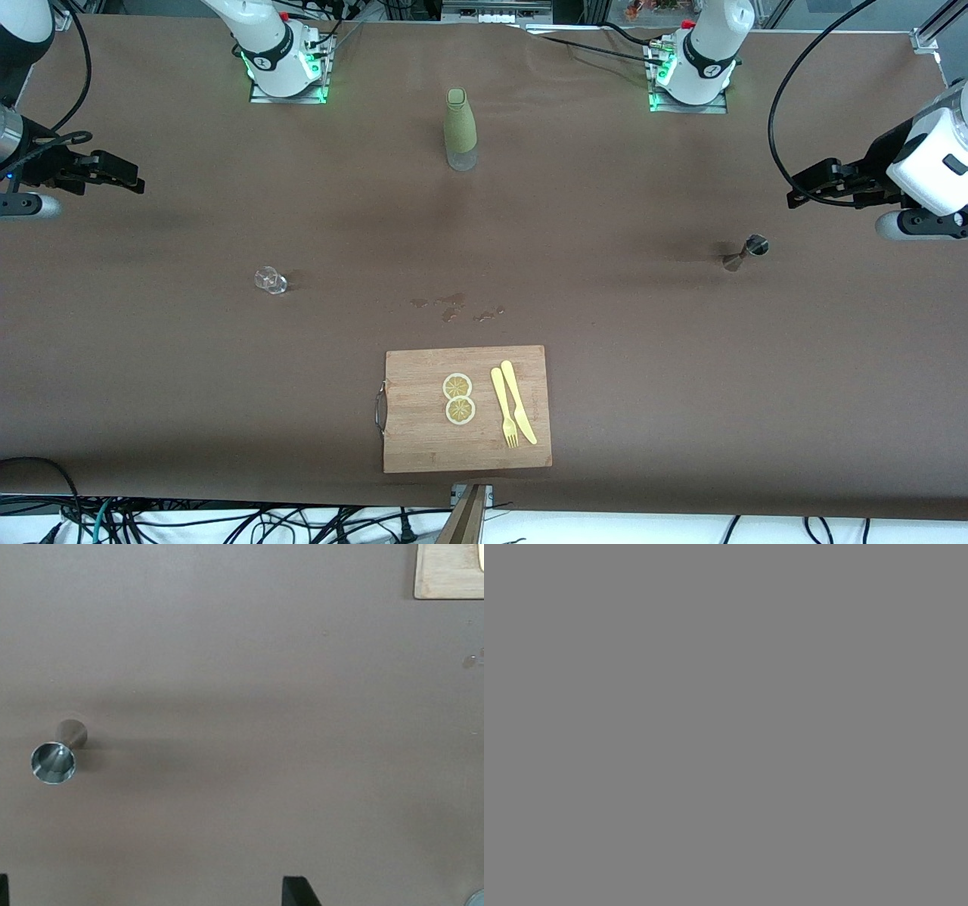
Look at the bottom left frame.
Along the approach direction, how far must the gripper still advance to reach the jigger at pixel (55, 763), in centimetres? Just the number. 35.4
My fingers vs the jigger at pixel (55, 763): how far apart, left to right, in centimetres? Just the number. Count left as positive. 12.7
